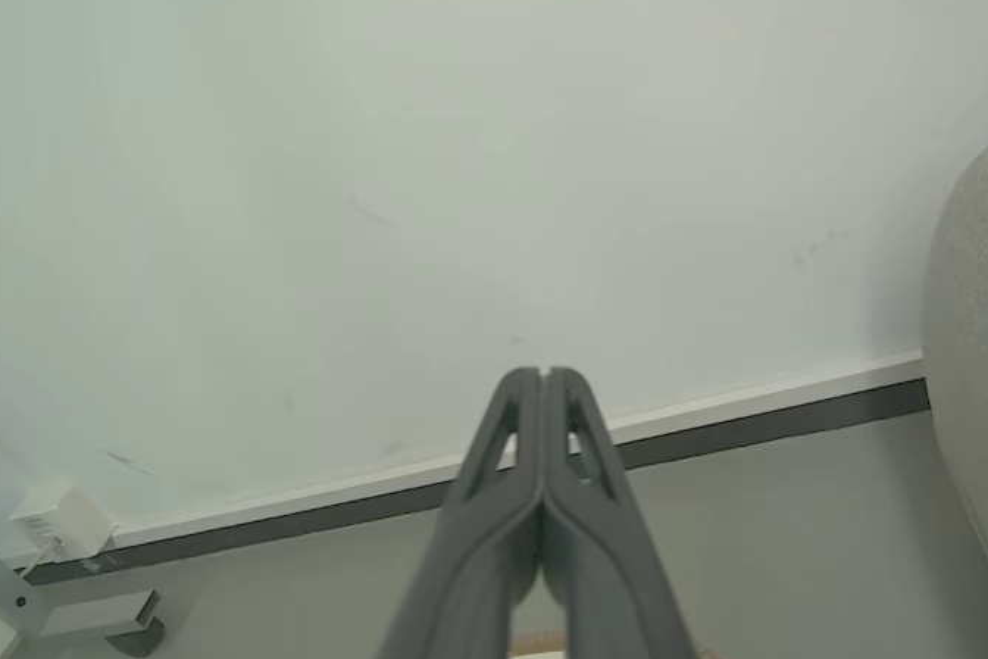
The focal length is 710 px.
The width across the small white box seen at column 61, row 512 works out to 110 mm.
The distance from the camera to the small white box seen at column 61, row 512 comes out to 897 mm.
